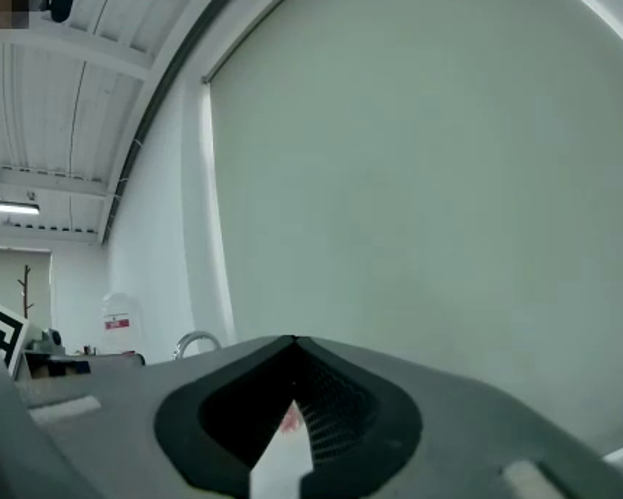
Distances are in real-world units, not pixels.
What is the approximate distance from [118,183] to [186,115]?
1.925 metres

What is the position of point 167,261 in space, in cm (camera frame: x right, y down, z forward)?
(-69.4, 6.8, 93.8)

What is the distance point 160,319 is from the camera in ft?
3.371

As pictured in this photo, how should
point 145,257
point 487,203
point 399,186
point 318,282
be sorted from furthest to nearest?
point 145,257, point 318,282, point 399,186, point 487,203

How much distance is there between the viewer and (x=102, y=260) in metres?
3.202

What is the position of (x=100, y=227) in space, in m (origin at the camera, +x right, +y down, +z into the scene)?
(-3.605, -0.324, 2.821)

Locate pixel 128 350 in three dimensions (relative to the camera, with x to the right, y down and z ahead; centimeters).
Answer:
(-137.4, 79.3, 128.6)

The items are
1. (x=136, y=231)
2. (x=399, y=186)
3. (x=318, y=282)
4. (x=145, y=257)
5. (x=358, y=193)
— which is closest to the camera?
(x=399, y=186)

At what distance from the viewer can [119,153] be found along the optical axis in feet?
5.218

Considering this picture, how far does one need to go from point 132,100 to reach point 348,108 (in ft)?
6.605

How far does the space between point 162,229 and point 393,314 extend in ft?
3.662

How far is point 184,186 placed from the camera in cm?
88.2

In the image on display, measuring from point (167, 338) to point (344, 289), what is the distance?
98.5cm

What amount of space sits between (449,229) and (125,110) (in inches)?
98.08

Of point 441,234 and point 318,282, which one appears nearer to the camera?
point 441,234

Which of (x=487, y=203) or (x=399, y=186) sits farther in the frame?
(x=399, y=186)

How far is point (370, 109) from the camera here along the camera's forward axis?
0.515 metres

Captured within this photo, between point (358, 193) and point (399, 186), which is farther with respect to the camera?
point (358, 193)

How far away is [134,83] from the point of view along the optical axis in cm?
116.4

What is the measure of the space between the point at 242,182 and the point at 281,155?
22.8 centimetres

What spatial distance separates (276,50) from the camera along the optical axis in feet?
2.478

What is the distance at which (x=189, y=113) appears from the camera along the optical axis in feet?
3.272

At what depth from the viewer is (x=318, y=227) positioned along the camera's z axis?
0.617m
